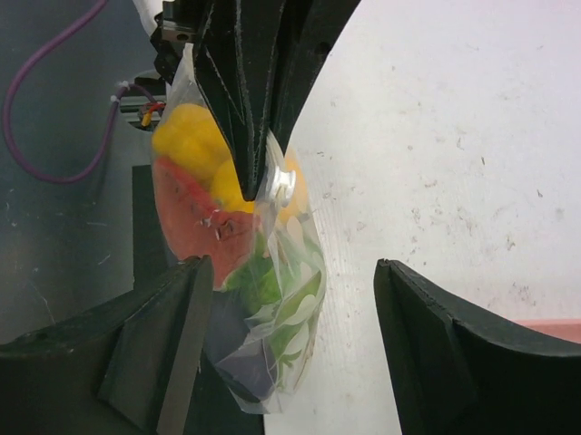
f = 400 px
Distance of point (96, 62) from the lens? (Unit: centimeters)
55.4
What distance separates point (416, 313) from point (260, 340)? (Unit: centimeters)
16.4
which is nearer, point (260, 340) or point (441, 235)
point (260, 340)
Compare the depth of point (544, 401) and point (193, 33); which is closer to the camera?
point (544, 401)
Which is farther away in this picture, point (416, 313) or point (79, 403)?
point (416, 313)
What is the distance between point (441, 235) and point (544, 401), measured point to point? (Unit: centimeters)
49.6
